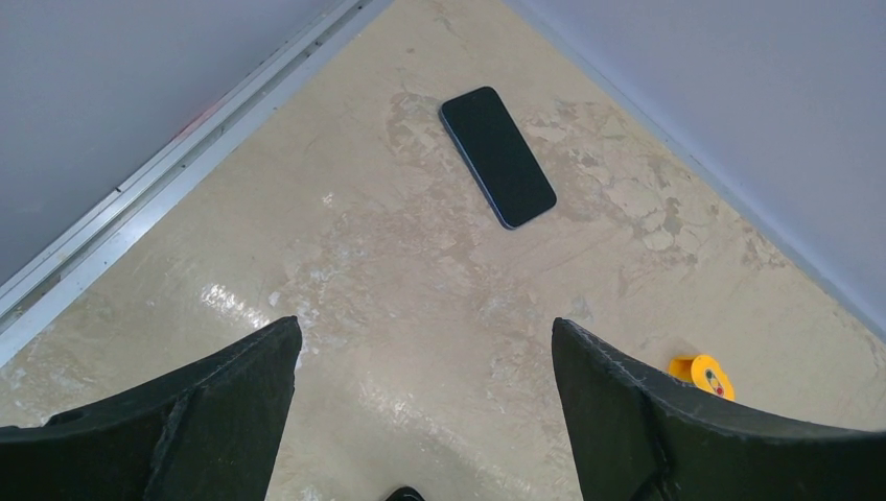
Tell me the distance from the viewpoint to the phone at 478,122.
47 cm
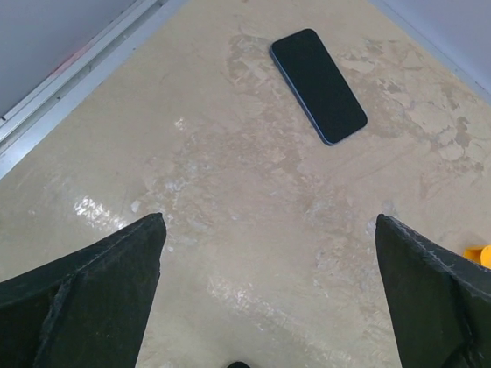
Tell me the distance from the viewpoint to the black phone.
48 cm
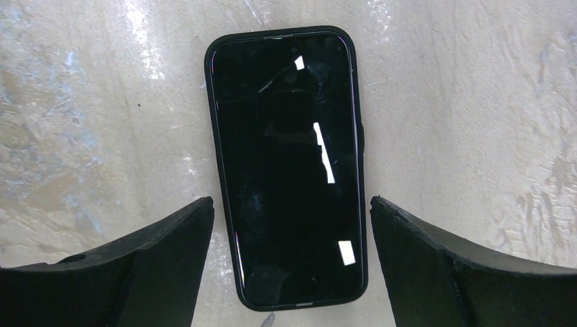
Tell me the distance from the viewpoint to the thick black case.
14 cm
